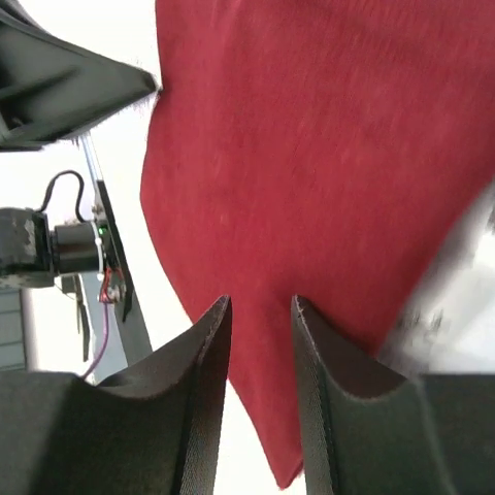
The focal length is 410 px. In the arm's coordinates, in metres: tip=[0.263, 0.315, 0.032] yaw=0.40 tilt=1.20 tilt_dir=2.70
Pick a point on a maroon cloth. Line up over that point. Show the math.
Maroon cloth: at (327, 133)
Where the gripper would land: (284, 301)
Gap right in the picture ≈ 0.025 m
Gap up in the picture ≈ 0.058 m
Picture right, in the arm's axes = (cos(yaw), sin(yaw)) = (cos(0.40), sin(0.40)) = (0.921, 0.389)
Picture up, in the arm's axes = (-sin(yaw), cos(yaw)) = (-0.389, 0.921)
Move = gap right × picture right + gap up × picture up = 0.025 × (0.921, 0.389) + 0.058 × (-0.389, 0.921) = (0.000, 0.063) m
Goal = tip + move = (0.263, 0.315) + (0.000, 0.063) = (0.263, 0.378) m
Distance to move = √(0.000² + 0.063²) = 0.063 m
Lined up to begin with (within 0.02 m)? 0.063 ≥ 0.02, so no
